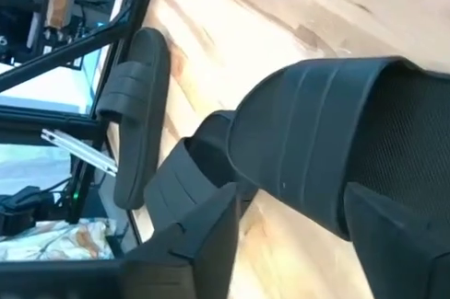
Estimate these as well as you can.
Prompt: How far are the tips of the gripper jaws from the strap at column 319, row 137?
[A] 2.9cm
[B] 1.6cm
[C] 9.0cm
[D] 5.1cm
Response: D

